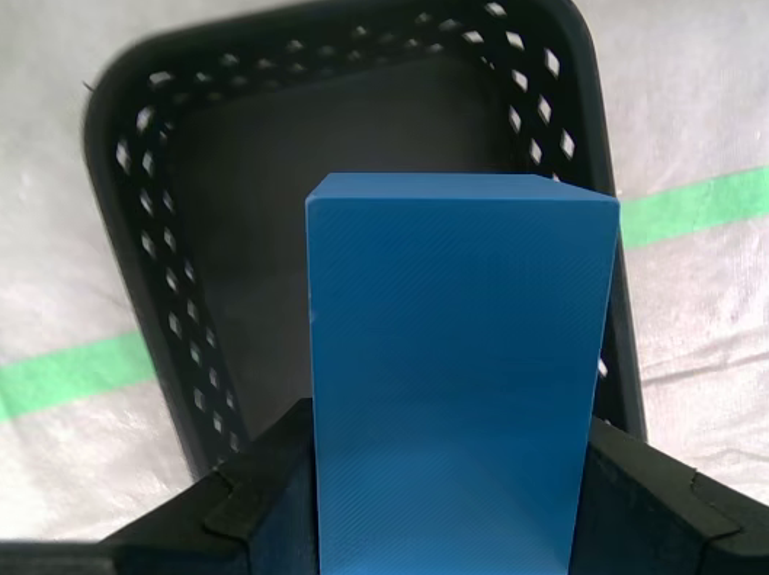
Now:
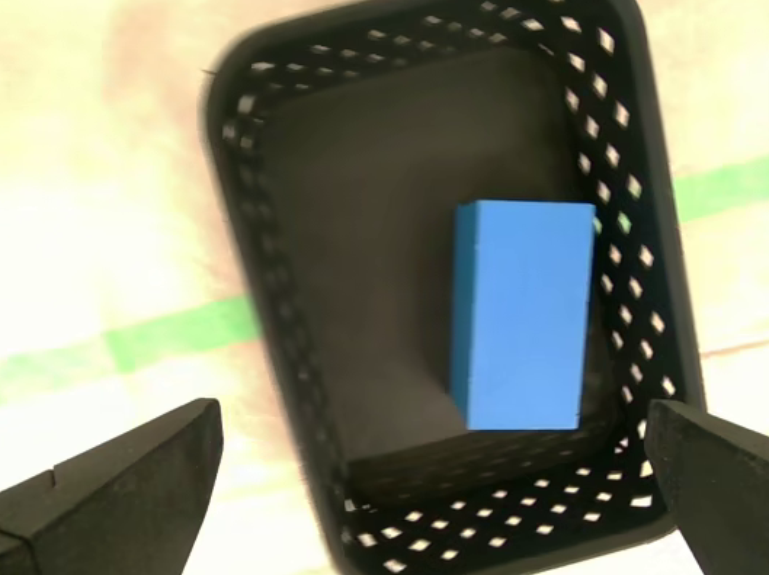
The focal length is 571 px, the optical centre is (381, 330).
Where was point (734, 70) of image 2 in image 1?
[680, 92]
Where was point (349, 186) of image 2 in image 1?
[271, 207]
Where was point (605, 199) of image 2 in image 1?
hidden
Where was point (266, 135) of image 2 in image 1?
[173, 150]
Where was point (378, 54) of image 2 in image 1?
[301, 64]
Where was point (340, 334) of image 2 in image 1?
[263, 370]
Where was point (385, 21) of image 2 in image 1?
[308, 30]
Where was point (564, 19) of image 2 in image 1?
[508, 34]
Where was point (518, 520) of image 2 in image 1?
hidden
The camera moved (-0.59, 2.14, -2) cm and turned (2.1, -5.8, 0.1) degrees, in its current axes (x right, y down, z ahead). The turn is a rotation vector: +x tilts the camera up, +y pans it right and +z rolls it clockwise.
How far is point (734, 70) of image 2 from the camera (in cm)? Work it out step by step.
Match in image 1: (680, 92)
Lens distortion: small
Corrected for the turn = (680, 92) rotated by (-2.1, 5.8, -0.1) degrees = (752, 102)
Shift in y = 102 - 70 = 32 px
Pixels from centre = 102 - 330 = -228 px
Depth = (focal length * move down - pixels from centre * move ahead) / shift = (571 * 2.14 - (-228) * (-2)) / 32 = (1221.94 - 456) / 32 = 765.94 / 32 = 23.9 cm
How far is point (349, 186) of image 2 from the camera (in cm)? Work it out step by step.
Match in image 1: (271, 207)
Lens distortion: small
Corrected for the turn = (271, 207) rotated by (-2.1, 5.8, -0.1) degrees = (330, 230)
Shift in y = 230 - 186 = 44 px
Pixels from centre = 230 - 330 = -100 px
Depth = (focal length * move down - pixels from centre * move ahead) / shift = (571 * 2.14 - (-100) * (-2)) / 44 = (1221.94 - 200) / 44 = 1021.94 / 44 = 23.2 cm
